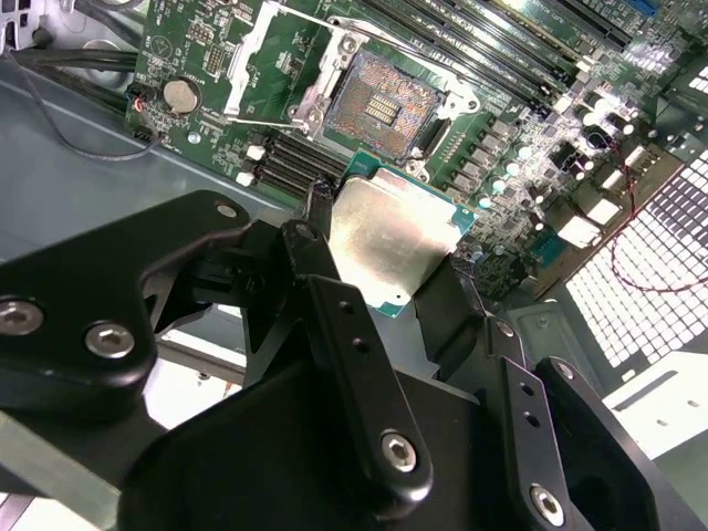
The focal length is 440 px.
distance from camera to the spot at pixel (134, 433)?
6.2 cm.
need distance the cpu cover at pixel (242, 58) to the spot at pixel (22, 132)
13.9 cm.
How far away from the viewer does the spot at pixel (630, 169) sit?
27.4 cm.
